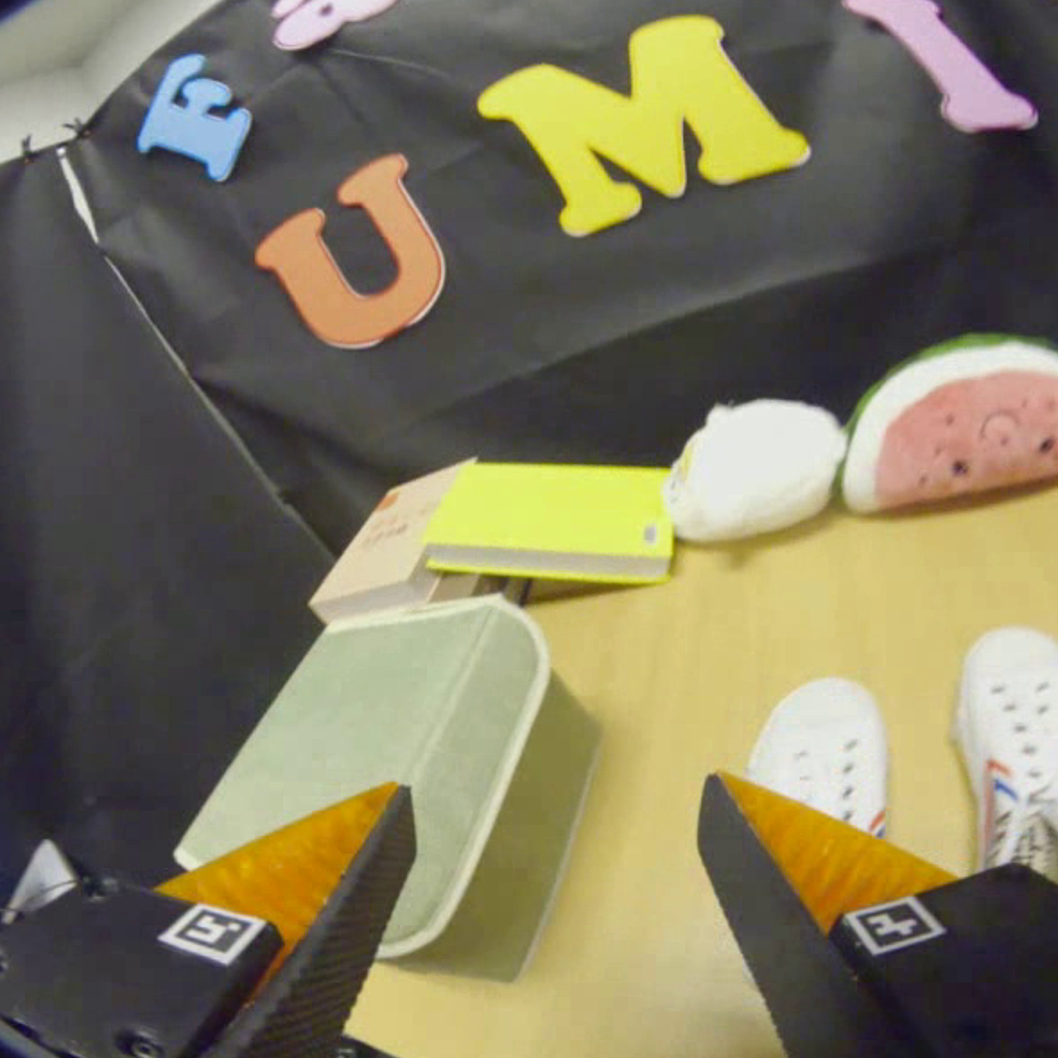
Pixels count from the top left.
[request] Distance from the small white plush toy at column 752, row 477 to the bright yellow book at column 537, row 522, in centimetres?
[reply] 21.1 centimetres
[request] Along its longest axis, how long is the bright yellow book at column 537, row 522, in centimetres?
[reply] 23.9 centimetres
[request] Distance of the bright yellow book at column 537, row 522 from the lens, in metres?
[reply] 0.564 metres
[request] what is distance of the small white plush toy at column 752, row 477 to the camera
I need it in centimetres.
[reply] 48.6 centimetres
